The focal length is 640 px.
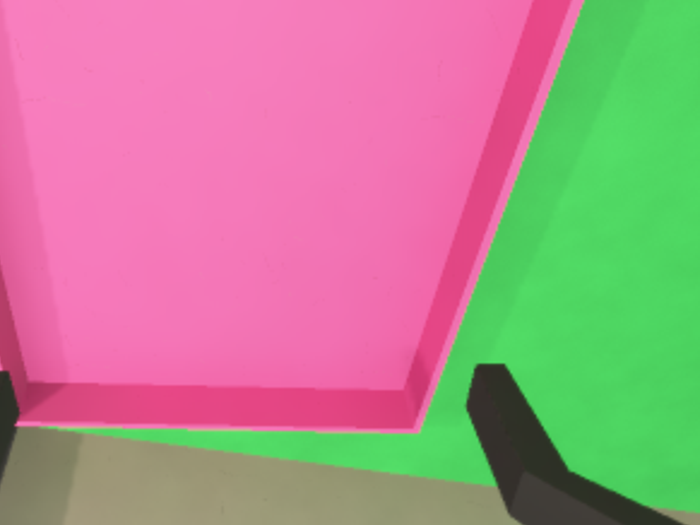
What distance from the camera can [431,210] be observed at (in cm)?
27.5

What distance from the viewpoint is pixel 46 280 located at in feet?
0.885

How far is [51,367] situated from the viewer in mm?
307

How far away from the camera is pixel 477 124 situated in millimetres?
250

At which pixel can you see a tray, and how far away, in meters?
[234,59], 0.217 meters

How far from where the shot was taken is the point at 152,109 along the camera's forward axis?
0.736ft

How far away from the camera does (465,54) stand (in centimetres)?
23.0

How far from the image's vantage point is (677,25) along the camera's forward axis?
24.0 centimetres

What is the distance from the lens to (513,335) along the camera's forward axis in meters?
0.339
